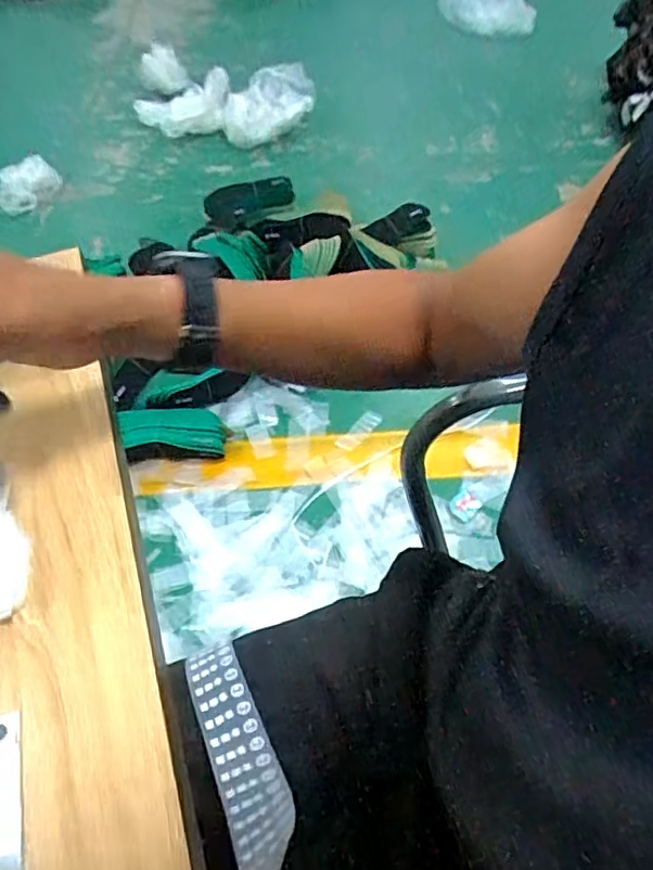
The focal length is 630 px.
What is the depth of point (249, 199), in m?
1.675
